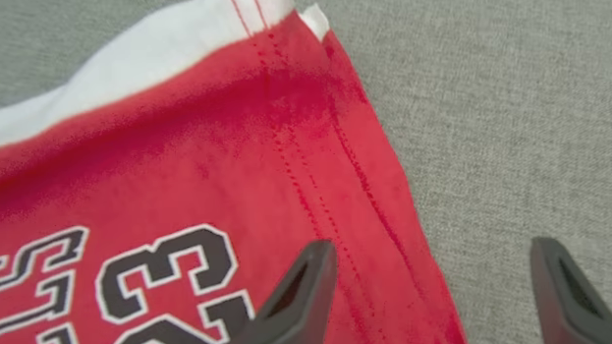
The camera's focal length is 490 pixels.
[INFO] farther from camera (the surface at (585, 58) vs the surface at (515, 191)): The surface at (585, 58).
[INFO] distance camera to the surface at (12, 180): 13.4 centimetres.
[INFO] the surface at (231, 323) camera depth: 11.6 centimetres.
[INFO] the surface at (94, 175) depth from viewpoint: 13.7 centimetres.
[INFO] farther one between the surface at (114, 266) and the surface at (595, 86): The surface at (595, 86).
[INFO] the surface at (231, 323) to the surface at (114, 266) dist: 3.2 centimetres.
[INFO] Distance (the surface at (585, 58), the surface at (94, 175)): 16.1 centimetres.
